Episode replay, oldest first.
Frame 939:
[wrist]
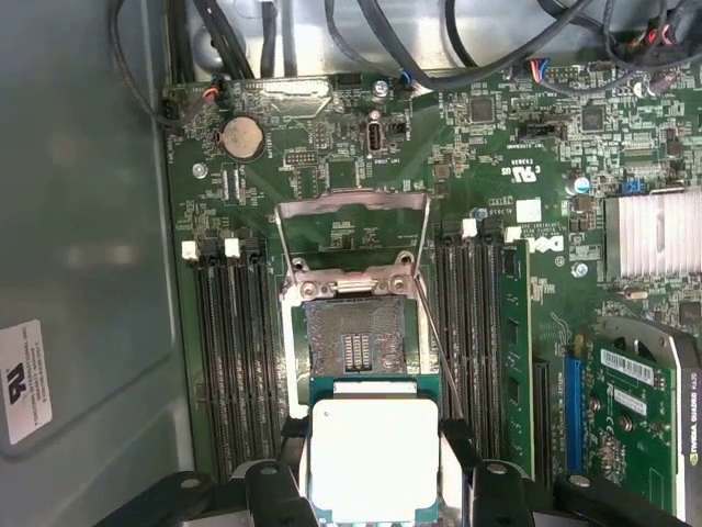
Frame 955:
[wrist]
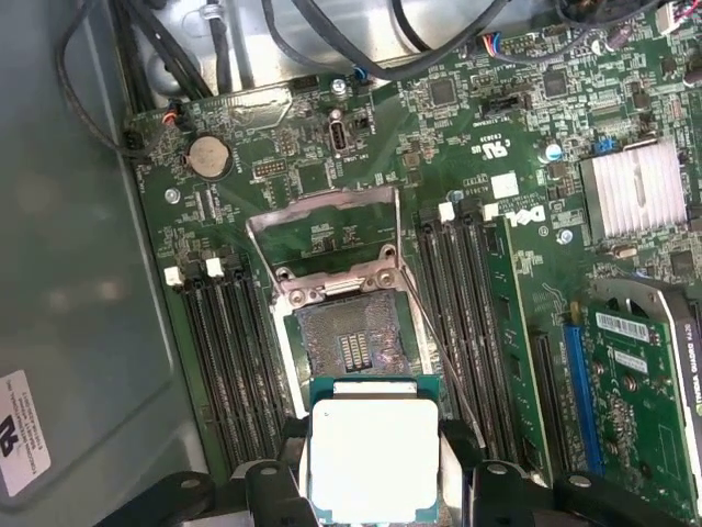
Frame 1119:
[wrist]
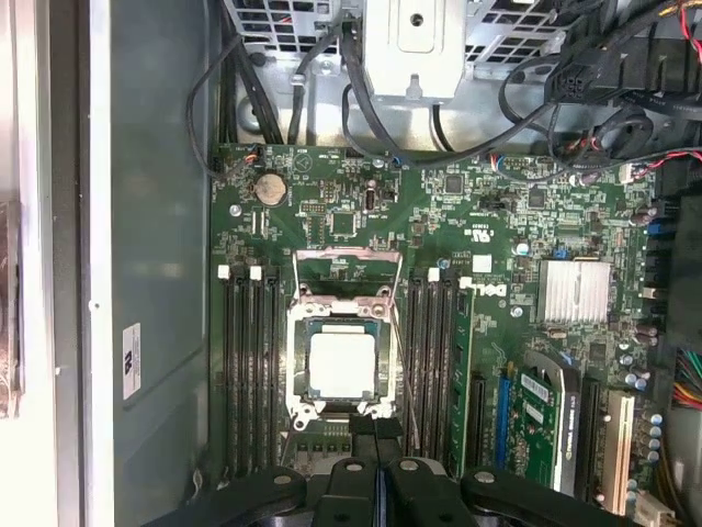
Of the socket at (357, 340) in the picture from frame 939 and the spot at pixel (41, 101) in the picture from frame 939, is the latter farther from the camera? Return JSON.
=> {"answer": false}
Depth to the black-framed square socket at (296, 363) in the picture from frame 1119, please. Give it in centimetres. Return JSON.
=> {"answer_cm": 30.1}
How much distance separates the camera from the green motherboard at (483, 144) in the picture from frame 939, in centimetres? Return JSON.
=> {"answer_cm": 22.6}
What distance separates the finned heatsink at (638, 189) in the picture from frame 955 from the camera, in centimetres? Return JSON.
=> {"answer_cm": 21.9}
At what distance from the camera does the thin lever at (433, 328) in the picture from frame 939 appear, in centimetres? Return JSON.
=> {"answer_cm": 23.0}
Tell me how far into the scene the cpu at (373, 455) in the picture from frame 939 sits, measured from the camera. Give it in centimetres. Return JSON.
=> {"answer_cm": 14.1}
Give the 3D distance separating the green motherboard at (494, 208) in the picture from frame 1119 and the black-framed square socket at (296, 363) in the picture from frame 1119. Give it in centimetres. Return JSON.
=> {"answer_cm": 17.2}
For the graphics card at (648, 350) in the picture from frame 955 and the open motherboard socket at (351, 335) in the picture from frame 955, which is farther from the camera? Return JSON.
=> {"answer": "open motherboard socket"}
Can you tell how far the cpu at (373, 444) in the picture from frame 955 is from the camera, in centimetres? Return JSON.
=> {"answer_cm": 14.1}
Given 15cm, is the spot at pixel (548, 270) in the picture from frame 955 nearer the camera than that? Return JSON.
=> {"answer": false}
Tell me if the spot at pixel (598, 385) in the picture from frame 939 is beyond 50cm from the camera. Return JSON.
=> {"answer": false}
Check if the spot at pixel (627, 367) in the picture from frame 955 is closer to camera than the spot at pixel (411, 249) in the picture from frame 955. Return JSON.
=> {"answer": true}
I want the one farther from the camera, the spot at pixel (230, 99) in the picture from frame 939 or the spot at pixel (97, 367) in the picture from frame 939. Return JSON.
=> {"answer": "spot at pixel (230, 99) in the picture from frame 939"}
